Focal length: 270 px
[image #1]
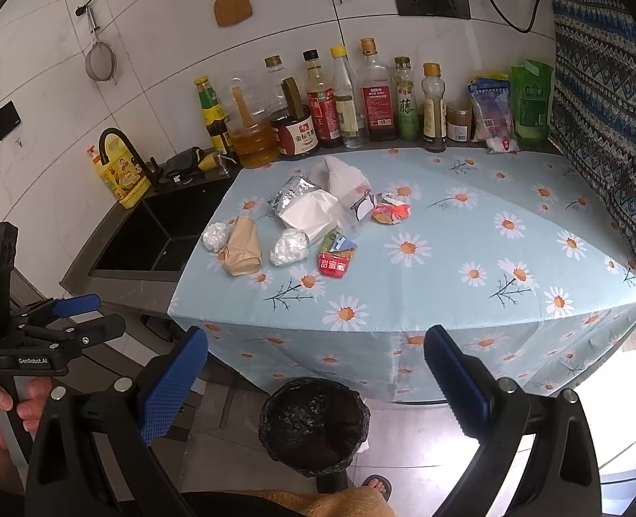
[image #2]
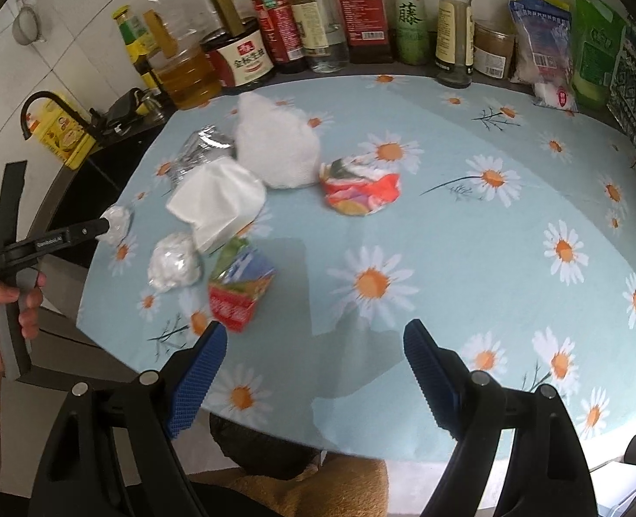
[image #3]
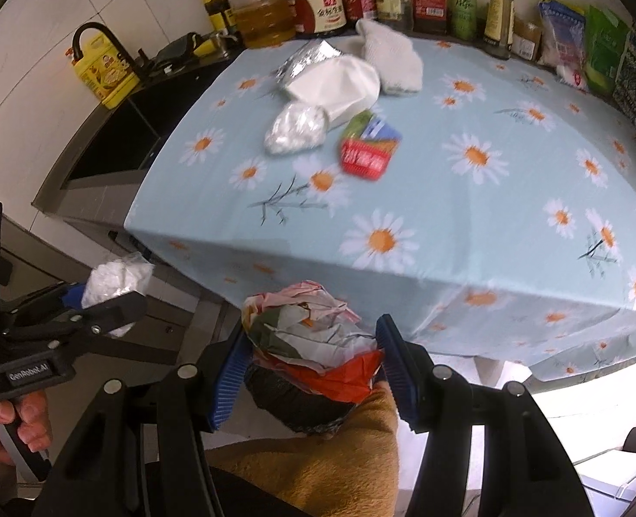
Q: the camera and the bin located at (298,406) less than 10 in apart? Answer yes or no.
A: no
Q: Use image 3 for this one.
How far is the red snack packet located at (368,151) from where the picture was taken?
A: ~8.1 in
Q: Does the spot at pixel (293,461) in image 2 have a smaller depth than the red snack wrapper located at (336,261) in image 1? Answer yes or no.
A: no
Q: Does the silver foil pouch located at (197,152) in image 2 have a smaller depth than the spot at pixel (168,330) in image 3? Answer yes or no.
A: yes
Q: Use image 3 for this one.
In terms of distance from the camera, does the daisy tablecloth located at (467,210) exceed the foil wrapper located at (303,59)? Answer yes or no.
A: no
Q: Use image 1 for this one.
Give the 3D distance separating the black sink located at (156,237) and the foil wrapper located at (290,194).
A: ~24.8 in
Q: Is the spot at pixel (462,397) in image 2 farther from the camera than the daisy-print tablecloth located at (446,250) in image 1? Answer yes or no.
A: no
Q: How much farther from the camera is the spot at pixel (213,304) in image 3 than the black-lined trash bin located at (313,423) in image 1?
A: 19.5 in
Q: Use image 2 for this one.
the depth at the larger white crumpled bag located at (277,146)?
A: ~7.7 in
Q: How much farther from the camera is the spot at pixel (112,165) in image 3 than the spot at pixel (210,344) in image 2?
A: 16.9 in
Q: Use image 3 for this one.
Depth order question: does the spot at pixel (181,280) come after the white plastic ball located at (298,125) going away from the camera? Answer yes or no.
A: yes
